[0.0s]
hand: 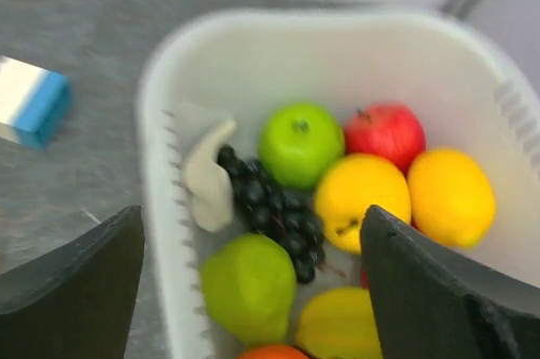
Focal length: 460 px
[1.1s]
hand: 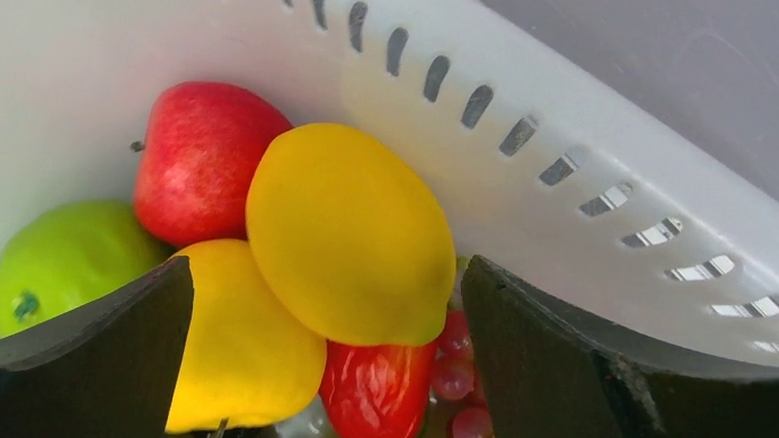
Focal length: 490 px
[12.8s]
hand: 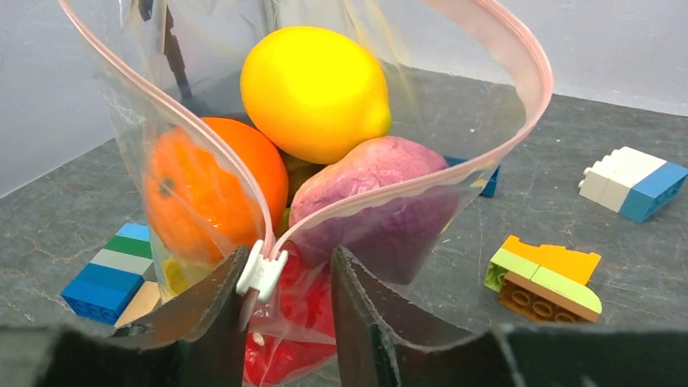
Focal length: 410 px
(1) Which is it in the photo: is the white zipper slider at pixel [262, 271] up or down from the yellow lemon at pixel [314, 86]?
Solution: down
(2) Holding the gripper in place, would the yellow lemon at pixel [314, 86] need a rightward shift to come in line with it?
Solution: no
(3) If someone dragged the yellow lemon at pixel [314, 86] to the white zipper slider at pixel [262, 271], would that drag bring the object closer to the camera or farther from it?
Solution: closer
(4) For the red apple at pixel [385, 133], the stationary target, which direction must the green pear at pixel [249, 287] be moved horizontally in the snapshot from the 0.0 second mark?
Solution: right
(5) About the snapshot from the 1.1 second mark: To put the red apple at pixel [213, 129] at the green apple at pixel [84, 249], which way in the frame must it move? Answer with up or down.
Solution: down
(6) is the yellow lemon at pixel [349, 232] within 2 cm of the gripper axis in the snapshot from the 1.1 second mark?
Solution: yes
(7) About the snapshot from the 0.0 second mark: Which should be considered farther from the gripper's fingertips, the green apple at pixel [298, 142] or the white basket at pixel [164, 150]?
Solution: green apple
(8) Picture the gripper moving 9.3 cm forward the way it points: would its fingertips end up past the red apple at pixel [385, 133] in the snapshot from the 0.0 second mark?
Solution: no
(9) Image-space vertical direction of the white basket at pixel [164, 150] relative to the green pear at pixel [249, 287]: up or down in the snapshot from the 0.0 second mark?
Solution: up
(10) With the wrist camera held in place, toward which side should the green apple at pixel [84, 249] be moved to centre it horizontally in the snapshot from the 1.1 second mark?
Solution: right
